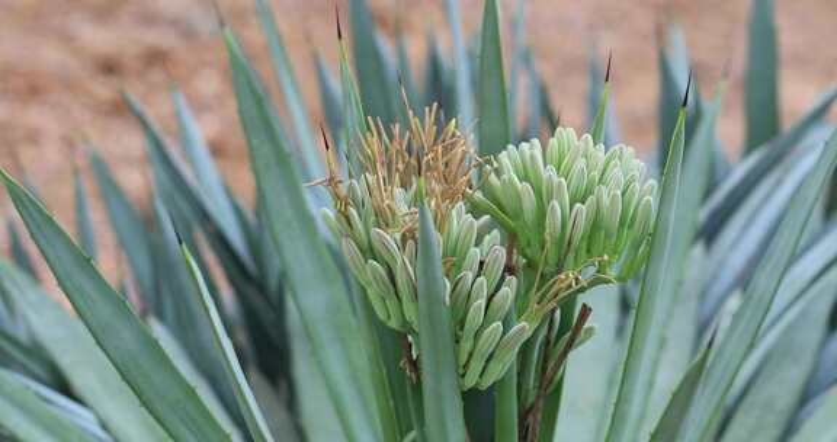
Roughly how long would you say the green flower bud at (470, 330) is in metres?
0.05 m
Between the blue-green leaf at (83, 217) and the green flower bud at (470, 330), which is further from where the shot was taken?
the blue-green leaf
